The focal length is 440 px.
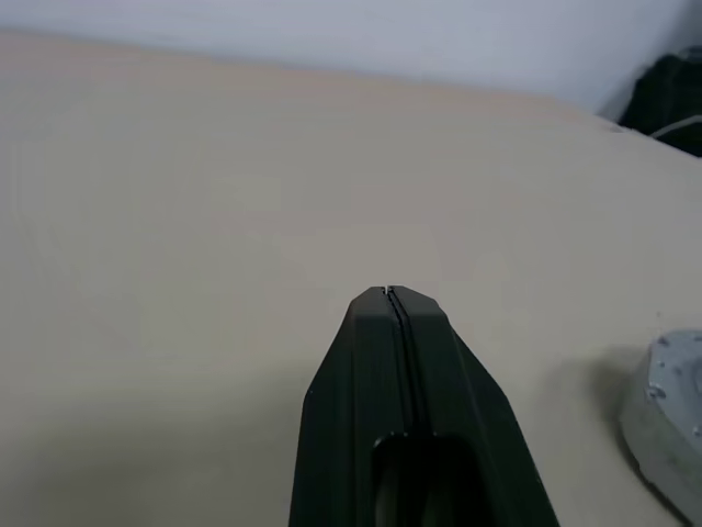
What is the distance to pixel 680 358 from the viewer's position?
18.3 centimetres

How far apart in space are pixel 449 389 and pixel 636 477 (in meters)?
0.156

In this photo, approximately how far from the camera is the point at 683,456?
0.499ft

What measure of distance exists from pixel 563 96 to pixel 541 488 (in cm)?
105.0

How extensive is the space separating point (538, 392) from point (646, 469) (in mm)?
46

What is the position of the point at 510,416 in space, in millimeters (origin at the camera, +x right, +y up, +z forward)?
(23, -21, 63)

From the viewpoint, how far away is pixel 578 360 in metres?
0.212

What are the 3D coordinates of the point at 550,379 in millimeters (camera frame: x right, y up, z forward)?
(91, -49, 199)

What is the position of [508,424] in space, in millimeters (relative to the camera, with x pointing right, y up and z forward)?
(22, -22, 62)

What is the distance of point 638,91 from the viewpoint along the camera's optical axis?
39.41 inches

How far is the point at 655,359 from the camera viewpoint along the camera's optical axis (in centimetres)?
18.0

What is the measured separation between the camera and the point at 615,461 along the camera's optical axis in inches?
6.73

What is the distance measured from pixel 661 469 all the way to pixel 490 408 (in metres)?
0.145

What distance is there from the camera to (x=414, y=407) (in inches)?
2.43

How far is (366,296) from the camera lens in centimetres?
8.9

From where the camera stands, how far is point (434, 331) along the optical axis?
0.236ft
